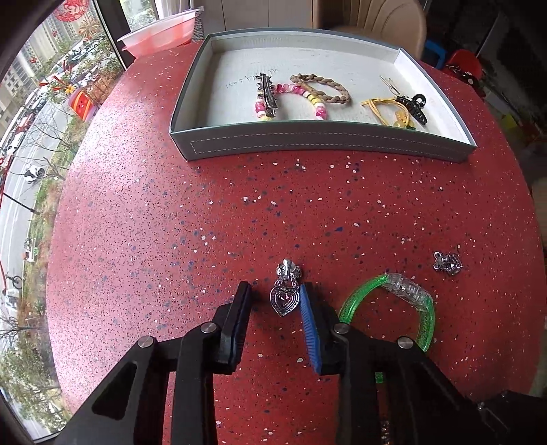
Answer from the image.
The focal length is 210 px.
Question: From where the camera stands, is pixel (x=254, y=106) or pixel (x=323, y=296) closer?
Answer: Pixel (x=323, y=296).

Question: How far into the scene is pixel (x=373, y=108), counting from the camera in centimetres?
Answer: Around 16.0 cm.

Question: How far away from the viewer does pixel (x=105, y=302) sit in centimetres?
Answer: Around 12.0 cm.

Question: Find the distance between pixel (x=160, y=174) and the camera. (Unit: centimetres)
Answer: Around 15.0 cm.

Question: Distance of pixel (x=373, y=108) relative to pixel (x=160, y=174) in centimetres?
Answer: Around 20.1 cm.

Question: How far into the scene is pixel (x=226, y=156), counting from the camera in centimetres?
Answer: Around 15.4 cm.

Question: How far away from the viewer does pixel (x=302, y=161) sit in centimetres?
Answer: Around 15.4 cm.

